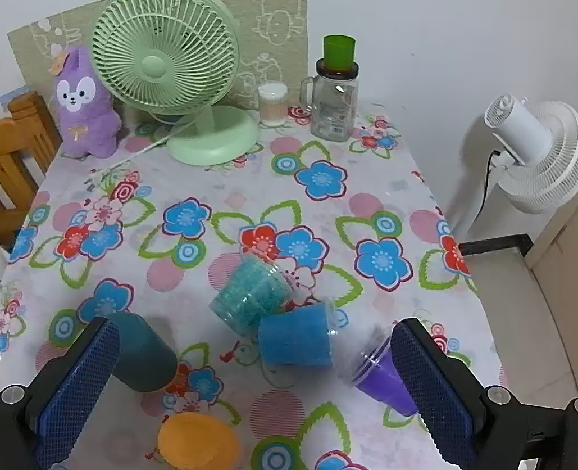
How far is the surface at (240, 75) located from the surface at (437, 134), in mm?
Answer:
515 millimeters
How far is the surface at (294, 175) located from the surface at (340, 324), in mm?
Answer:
261 millimeters
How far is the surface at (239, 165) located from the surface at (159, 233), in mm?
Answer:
182 millimeters
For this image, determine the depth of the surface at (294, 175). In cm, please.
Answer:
55.6 centimeters
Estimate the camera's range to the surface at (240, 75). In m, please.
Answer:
0.630 meters
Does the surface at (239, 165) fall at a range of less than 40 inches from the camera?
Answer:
yes
